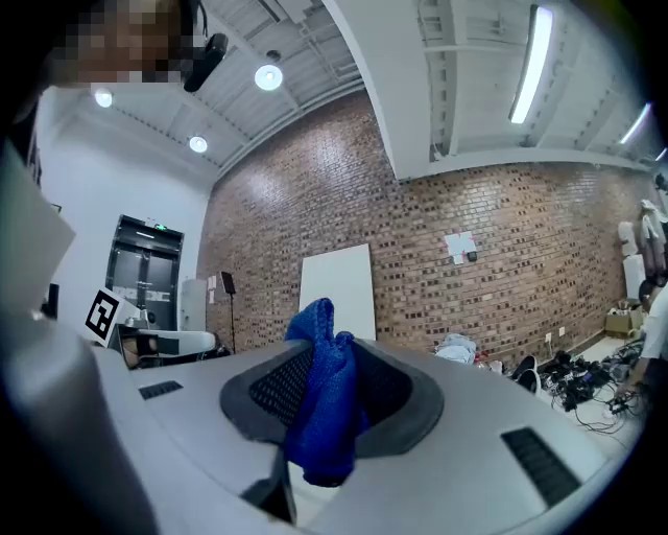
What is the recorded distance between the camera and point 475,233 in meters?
1.293

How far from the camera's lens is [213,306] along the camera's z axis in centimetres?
302.5

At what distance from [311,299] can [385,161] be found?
6.697 feet

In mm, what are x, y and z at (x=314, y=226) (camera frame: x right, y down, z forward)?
(-270, -525, 2147)

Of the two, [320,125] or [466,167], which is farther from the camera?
[320,125]

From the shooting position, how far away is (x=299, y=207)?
7.691 ft

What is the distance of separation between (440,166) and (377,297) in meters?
1.757

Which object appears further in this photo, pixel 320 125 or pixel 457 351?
pixel 320 125

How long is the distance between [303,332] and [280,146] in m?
4.176

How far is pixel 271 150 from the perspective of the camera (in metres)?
3.127

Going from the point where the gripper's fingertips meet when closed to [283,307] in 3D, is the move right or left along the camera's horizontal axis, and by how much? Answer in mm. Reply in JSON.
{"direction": "left", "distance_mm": 715}

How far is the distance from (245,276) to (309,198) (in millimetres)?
1765

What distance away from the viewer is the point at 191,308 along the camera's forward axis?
2.896 meters

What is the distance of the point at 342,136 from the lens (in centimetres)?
227.4

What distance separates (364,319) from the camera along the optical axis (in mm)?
1444

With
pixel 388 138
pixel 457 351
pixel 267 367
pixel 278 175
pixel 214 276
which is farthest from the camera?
pixel 214 276

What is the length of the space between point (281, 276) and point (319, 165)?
188.6cm

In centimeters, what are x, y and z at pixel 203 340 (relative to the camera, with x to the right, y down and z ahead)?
(-16.5, 9.6, 15.2)

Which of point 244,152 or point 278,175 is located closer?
point 278,175

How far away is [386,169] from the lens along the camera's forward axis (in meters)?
1.834

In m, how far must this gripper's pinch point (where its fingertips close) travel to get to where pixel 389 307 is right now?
1.618

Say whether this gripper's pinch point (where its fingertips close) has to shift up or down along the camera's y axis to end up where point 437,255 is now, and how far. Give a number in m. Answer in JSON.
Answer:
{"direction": "up", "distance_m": 0.139}

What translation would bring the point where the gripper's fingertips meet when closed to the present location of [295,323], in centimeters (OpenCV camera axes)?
(-2.1, -1.0, 0.2)

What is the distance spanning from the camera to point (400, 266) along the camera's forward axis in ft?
5.205

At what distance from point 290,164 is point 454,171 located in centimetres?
271.2

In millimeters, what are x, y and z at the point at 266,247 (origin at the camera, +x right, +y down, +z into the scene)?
(-1125, -280, 2499)

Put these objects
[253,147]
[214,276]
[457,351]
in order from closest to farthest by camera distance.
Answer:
[457,351] → [214,276] → [253,147]
